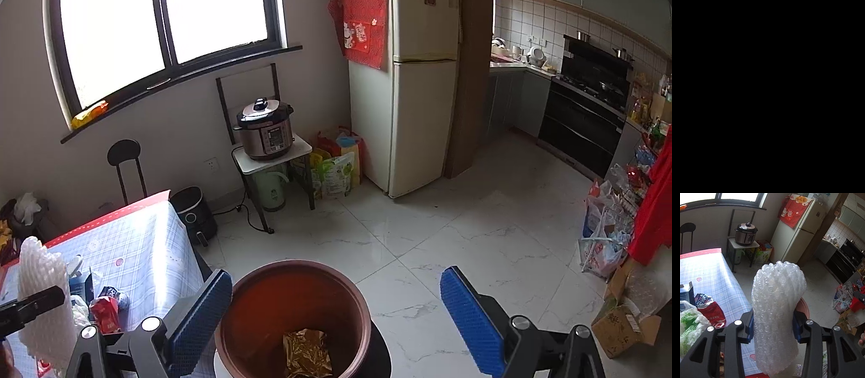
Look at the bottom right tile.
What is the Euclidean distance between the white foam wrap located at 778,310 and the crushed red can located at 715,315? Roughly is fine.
Roughly 0.24 m
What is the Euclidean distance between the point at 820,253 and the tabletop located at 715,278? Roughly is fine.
Roughly 3.17 m
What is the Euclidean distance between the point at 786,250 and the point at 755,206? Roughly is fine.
Roughly 0.93 m
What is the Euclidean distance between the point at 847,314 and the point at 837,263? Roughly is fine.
Roughly 1.77 m
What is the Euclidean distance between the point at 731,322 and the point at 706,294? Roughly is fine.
Roughly 0.16 m
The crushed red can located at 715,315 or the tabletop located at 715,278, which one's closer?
The crushed red can
